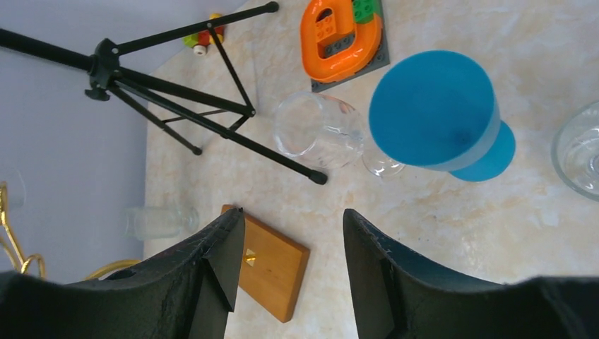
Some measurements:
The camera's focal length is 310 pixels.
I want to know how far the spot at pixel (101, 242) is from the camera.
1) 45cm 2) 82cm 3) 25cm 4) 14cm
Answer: 2
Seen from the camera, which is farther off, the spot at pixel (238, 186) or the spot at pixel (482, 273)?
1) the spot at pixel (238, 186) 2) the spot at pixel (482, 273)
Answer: 1
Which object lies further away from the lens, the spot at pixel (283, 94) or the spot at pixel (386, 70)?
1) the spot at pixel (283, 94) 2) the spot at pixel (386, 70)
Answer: 1
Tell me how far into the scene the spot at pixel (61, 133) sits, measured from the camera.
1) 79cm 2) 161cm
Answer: 1
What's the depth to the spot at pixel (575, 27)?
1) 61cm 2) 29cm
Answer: 2
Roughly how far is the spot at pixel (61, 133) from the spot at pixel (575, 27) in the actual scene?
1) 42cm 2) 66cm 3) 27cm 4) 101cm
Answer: 4
